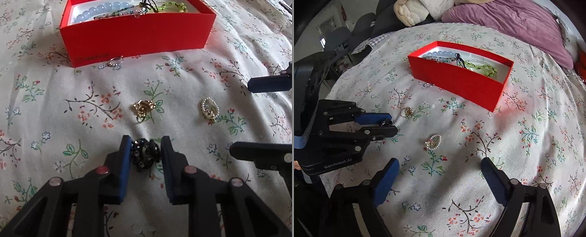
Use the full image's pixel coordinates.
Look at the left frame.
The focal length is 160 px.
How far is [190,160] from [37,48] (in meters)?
0.240

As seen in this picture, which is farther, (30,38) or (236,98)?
(30,38)

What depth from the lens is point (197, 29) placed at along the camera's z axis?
16.1 centimetres

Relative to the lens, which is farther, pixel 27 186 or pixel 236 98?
pixel 236 98

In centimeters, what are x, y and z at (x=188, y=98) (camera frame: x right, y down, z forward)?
(4.4, -1.9, 15.3)

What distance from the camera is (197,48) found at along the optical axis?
0.193 metres

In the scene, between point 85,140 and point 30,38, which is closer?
point 85,140

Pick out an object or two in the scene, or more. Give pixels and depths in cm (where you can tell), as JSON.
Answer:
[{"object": "pearl-edged ring", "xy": [209, 107]}, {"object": "gold filigree ring", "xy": [143, 108]}, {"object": "red cardboard box", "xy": [138, 42], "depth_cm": 16.0}, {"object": "flowered bedspread", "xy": [25, 120], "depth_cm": 12.3}, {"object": "black beaded ring", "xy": [146, 153]}]

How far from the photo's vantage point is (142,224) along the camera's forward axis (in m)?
0.098

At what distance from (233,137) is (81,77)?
17.0cm

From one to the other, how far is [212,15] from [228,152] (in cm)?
15.5

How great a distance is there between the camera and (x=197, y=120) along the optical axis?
0.145 m

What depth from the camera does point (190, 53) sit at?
18.6 centimetres

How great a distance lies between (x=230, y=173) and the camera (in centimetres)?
12.0

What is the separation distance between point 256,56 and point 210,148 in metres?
0.199

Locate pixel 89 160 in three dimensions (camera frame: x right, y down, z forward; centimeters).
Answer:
(-4.6, 3.6, 12.1)

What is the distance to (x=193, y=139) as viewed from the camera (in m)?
0.137

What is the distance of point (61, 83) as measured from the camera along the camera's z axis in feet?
0.484
